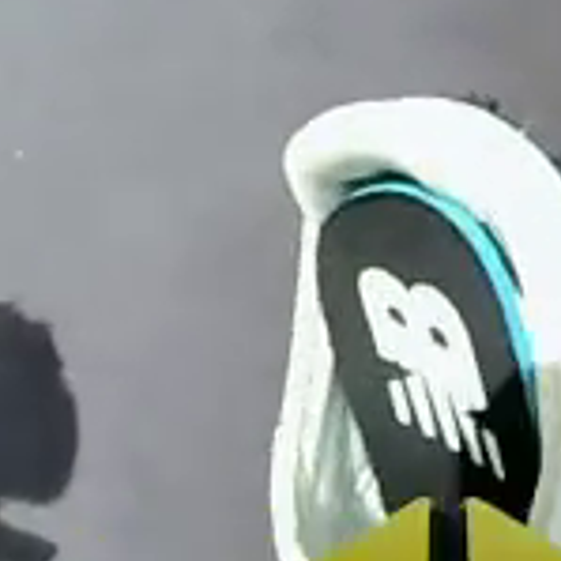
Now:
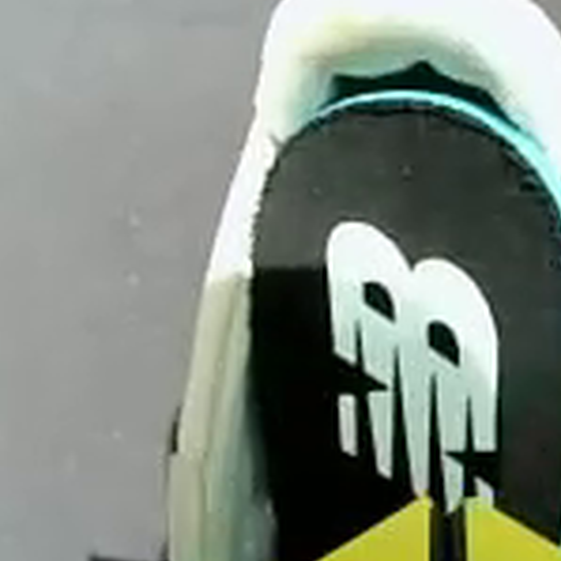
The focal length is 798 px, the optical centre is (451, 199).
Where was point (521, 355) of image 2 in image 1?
[484, 343]
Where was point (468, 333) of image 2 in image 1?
[451, 331]
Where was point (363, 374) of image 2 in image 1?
[398, 366]
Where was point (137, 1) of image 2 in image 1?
[271, 125]
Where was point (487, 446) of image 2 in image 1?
[482, 406]
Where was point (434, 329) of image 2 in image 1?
[432, 331]
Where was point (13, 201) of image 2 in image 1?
[202, 289]
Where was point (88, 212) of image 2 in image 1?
[257, 289]
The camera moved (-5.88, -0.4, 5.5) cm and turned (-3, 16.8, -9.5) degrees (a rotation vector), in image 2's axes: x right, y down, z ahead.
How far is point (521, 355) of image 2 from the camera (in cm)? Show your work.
Same point in image 1: (484, 343)
Lens distortion: small
Without the rotation = (484, 343) rotated by (3, -16.8, 9.5) degrees = (226, 288)
Parallax in x = 226 - 521 = -295 px
Pixels from centre = 226 - 451 = -225 px
Depth = (focal length * move right - pixels from centre * move ahead) / parallax = (798 * (-5.88) - (-225) * 5.5) / (-295) = (-4692.24 - (-1237.5)) / (-295) = -3454.74 / (-295) = 11.7 cm
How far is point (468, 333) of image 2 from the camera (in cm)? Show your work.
Same point in image 1: (451, 331)
Lens distortion: small
Without the rotation = (451, 331) rotated by (3, -16.8, 9.5) degrees = (192, 272)
Parallax in x = 192 - 468 = -276 px
Pixels from centre = 192 - 451 = -259 px
Depth = (focal length * move right - pixels from centre * move ahead) / parallax = (798 * (-5.88) - (-259) * 5.5) / (-276) = (-4692.24 - (-1424.5)) / (-276) = -3267.74 / (-276) = 11.8 cm
